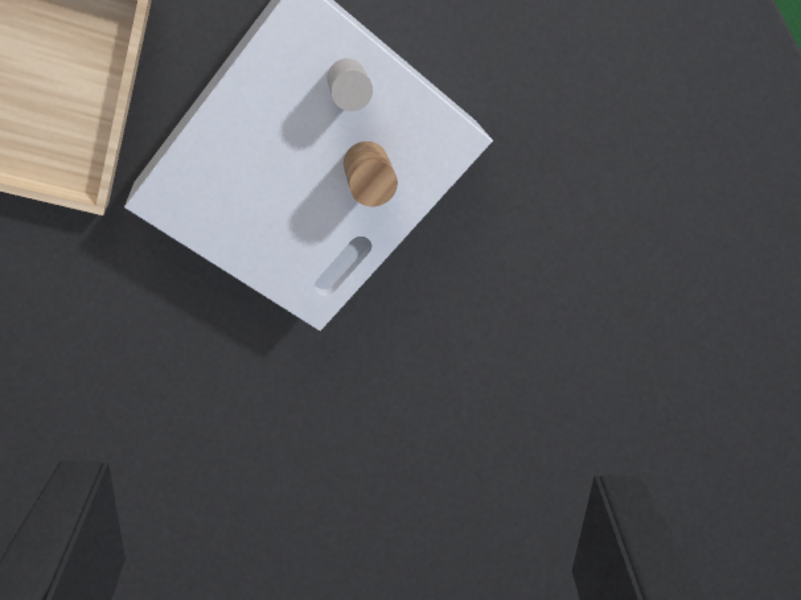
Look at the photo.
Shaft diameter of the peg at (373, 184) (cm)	1.8
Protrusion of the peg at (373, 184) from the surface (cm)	2.3
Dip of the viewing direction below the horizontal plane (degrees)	58
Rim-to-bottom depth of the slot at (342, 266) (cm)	0.6
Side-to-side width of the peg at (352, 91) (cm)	1.5
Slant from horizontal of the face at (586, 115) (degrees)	0
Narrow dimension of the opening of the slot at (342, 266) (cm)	1.0
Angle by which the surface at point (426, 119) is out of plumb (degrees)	90
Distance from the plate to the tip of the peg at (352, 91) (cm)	1.9
